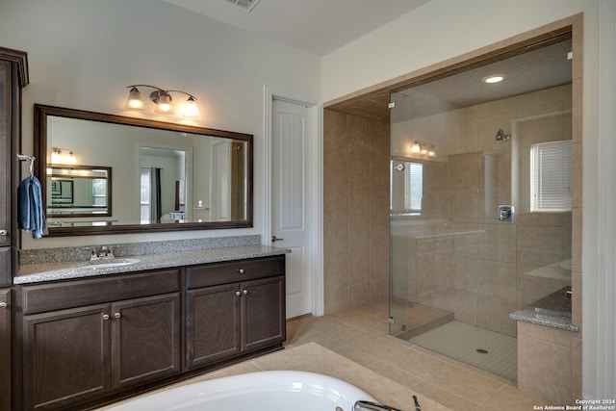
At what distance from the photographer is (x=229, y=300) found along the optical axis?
2531mm

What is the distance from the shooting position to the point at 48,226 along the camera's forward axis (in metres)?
2.27

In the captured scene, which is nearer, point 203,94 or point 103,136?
point 103,136

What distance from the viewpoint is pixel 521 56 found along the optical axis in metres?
2.47

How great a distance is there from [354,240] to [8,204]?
10.4ft

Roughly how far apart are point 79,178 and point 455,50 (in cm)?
291

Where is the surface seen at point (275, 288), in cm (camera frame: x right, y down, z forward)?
(-26, 68, 280)

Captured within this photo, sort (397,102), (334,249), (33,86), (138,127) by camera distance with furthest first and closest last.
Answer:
(334,249) > (397,102) > (138,127) > (33,86)

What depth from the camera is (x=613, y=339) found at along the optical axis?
6.11 feet

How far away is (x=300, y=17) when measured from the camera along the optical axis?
2994mm

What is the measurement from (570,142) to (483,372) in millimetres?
1771

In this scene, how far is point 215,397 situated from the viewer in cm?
146

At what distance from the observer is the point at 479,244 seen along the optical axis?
334 cm

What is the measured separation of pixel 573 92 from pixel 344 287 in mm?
2786

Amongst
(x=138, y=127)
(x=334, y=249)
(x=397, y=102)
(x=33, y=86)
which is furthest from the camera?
(x=334, y=249)

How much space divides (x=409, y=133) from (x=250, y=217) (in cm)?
175

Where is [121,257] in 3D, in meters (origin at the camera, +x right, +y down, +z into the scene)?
(-1.36, 0.38, 2.50)

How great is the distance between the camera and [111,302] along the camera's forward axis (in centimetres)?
205

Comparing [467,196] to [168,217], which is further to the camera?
[467,196]

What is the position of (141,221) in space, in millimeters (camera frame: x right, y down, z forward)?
(-1288, 126, 2637)

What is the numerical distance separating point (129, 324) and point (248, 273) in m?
0.86

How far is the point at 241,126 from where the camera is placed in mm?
3186

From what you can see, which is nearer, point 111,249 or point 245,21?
point 111,249
